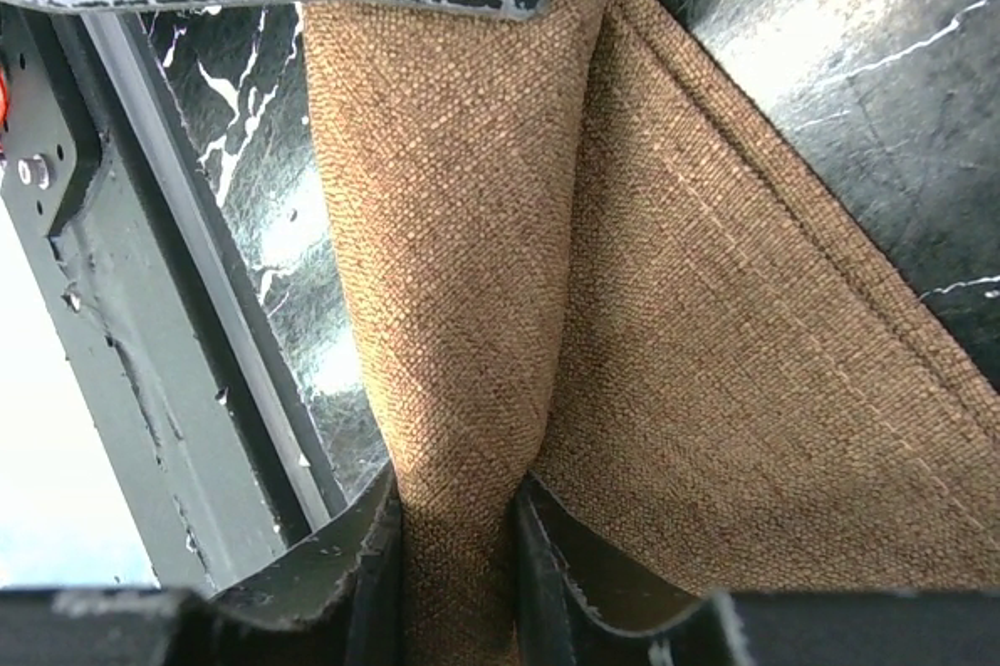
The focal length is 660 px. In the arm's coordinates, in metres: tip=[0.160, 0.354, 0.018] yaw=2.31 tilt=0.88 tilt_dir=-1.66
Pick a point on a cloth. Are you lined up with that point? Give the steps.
Cloth: at (609, 291)
Spot straight below the gripper: (487, 463)
Offset right in the image ≈ 0.032 m
Offset up in the image ≈ 0.044 m
Image right, in the arm's axes = (cos(yaw), sin(yaw)) = (cos(2.31), sin(2.31)) = (-0.674, 0.739)
Image up, in the arm's axes = (-sin(yaw), cos(yaw)) = (-0.739, -0.674)
Move = offset right × image right + offset up × image up = 0.032 × (-0.674, 0.739) + 0.044 × (-0.739, -0.674) = (-0.054, -0.006) m
New position = tip + move = (0.160, 0.354) + (-0.054, -0.006) = (0.106, 0.348) m
Length of the move = √((-0.054)² + (-0.006)²) = 0.054 m
Lined up (within 0.02 m)? 0.054 ≥ 0.02, so no
